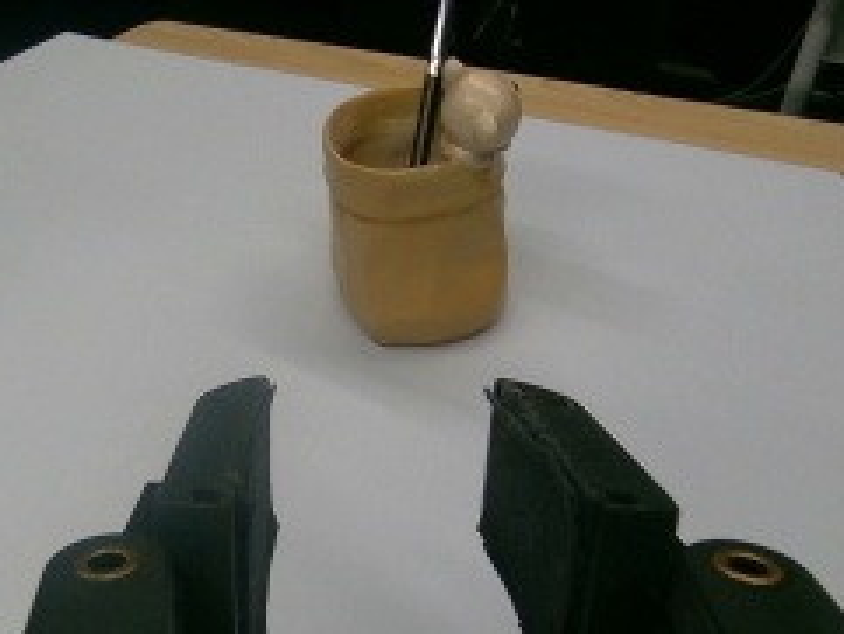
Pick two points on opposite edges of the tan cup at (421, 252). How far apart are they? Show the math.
Physical size ≈ 10.9 cm
Edge pixels: (407, 88), (429, 343)
Apparent size = √((429 − 407)² + (343 − 88)²) = 256 px
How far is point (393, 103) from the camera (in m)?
0.319
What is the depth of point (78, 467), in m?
0.294
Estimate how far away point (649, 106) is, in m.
0.483
